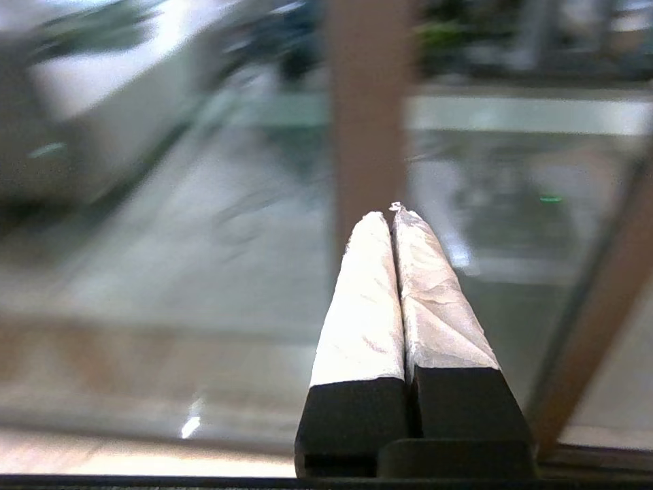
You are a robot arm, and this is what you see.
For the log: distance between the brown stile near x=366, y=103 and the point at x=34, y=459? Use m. 1.313
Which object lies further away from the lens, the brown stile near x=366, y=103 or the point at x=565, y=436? point at x=565, y=436
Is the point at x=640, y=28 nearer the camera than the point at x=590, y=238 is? Yes
